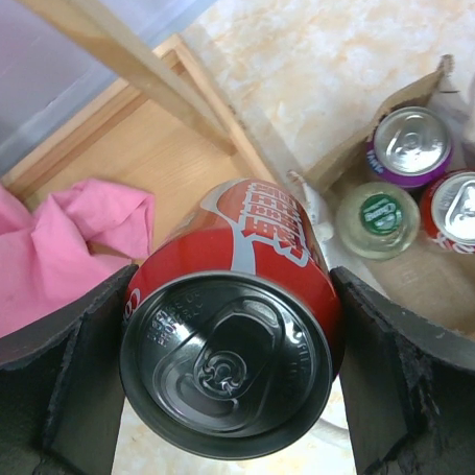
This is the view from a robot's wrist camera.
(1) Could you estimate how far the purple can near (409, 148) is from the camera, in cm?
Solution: Looks like 31.0 cm.
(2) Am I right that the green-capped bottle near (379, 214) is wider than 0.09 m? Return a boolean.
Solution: False
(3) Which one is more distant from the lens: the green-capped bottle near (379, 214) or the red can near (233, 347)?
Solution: the green-capped bottle
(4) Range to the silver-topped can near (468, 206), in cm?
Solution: Somewhere near 29.5 cm.
